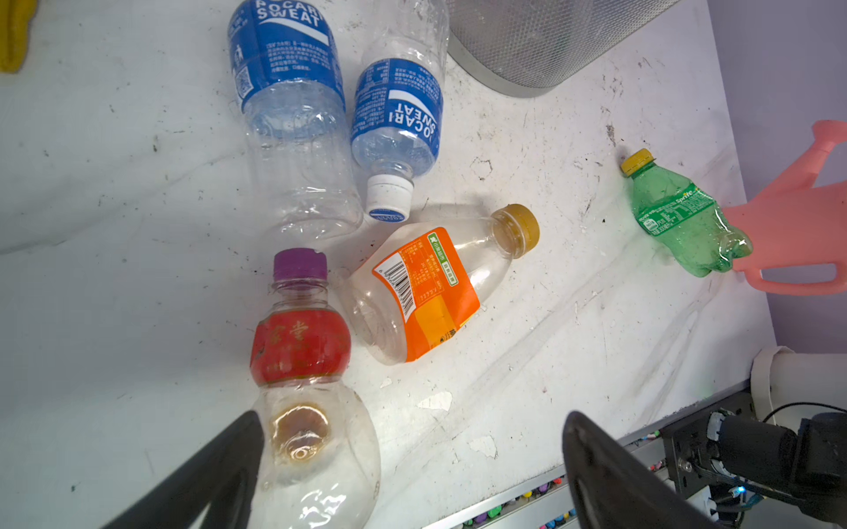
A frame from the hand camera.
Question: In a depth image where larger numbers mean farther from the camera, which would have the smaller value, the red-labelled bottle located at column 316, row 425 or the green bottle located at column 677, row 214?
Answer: The red-labelled bottle.

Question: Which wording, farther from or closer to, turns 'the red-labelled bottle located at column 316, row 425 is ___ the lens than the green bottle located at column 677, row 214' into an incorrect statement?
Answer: Farther from.

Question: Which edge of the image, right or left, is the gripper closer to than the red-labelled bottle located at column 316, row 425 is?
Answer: Right.

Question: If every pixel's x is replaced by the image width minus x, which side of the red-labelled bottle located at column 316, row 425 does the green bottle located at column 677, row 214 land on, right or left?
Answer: Left.

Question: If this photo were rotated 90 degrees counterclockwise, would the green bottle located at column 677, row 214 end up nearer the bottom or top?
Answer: Top.

